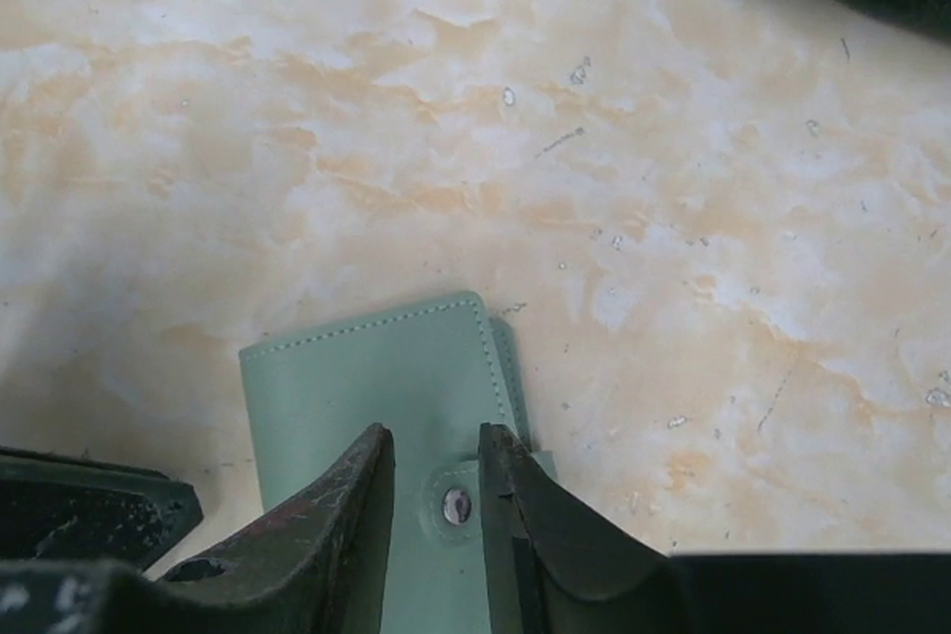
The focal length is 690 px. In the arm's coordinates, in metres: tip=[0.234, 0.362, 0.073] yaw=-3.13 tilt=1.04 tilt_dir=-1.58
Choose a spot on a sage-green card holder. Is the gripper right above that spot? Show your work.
Sage-green card holder: pixel (411, 369)
Going straight down, the gripper lands at: (434, 441)
Gap right in the image ~ -0.007 m
Gap up in the image ~ 0.020 m
Image right, in the arm's axes = (cos(yaw), sin(yaw)) = (cos(-3.13), sin(-3.13)) = (-1.000, -0.012)
Image up, in the arm's axes = (-sin(yaw), cos(yaw)) = (0.012, -1.000)
Move = gap right * image right + gap up * image up = -0.007 * (-1.000, -0.012) + 0.020 * (0.012, -1.000) = (0.007, -0.020) m
New position = tip + move = (0.234, 0.362) + (0.007, -0.020) = (0.241, 0.342) m
Distance to move = sqrt(0.007**2 + (-0.020)**2) = 0.021 m
Lined up (within 0.02 m)? 0.021 >= 0.02, so no
